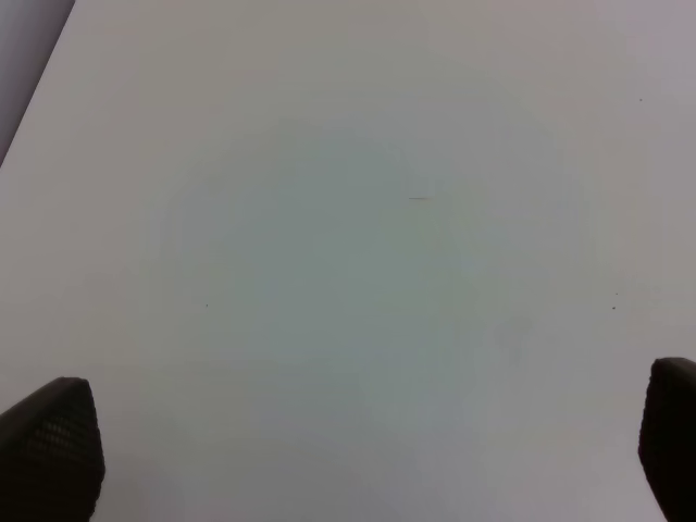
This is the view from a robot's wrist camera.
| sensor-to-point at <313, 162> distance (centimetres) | 46.8 |
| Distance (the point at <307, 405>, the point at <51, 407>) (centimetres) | 27.5 |
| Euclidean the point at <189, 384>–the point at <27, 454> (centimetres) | 28.7 |
